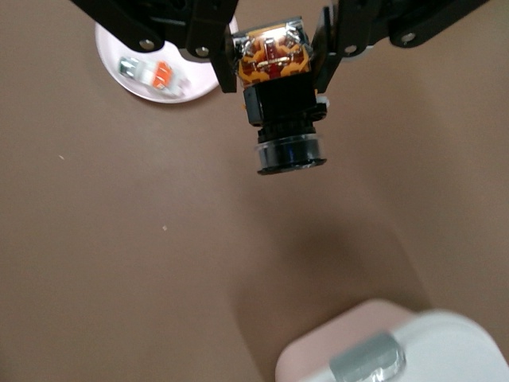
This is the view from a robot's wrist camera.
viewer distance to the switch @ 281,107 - 134 millimeters
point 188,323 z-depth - 413 millimeters
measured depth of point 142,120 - 419 millimeters
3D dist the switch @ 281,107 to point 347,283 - 362 millimeters
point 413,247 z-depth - 440 millimeters
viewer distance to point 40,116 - 410 millimeters
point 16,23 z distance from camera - 413 millimeters
